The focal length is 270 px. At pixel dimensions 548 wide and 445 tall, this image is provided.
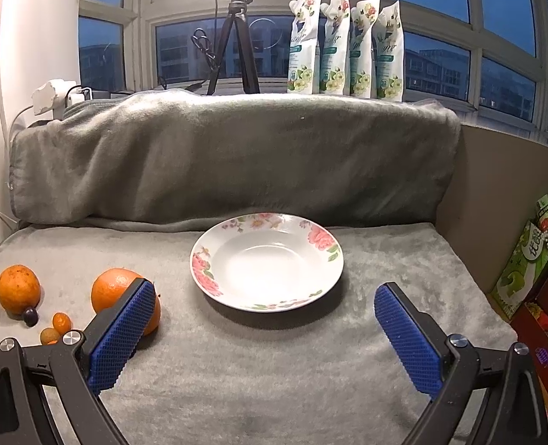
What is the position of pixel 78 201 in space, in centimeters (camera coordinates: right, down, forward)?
(-32.5, -3.0, 35.4)

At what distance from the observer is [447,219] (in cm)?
41.6

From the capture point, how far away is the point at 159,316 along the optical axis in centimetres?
23.9

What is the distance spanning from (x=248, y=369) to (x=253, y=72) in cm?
40.1

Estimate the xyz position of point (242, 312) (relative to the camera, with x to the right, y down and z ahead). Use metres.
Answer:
(-0.032, 0.094, 0.265)

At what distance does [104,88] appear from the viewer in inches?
29.98

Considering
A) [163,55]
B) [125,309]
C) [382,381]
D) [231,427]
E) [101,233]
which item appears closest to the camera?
[125,309]

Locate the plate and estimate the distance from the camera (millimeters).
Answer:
[330,253], 312 millimeters

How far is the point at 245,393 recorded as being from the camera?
7.28 inches

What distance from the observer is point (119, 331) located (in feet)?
0.25

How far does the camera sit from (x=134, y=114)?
315mm

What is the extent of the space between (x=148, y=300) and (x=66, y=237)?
15.66 inches

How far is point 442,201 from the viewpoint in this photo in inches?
15.48

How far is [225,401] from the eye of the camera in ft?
0.58

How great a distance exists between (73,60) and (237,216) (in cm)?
65.5

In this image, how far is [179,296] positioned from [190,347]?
7.4 cm

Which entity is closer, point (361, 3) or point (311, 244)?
point (311, 244)

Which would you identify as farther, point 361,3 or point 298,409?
point 361,3
